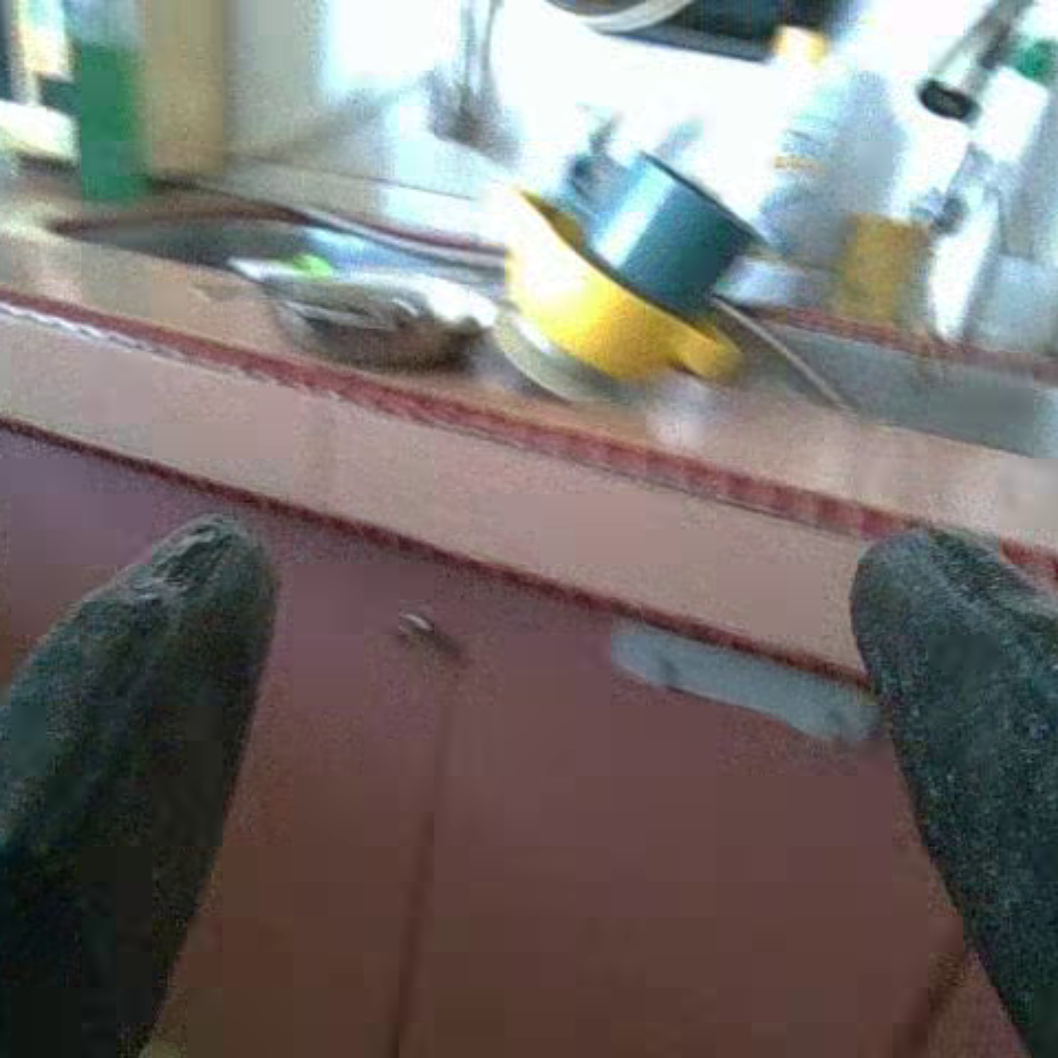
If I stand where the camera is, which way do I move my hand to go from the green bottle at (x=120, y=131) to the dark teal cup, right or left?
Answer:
Right
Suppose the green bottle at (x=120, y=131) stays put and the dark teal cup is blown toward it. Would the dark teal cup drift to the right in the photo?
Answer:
No
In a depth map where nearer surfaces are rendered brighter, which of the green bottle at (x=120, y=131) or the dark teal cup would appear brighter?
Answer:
The dark teal cup
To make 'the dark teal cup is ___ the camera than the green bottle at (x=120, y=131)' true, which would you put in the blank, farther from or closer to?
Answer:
Closer to
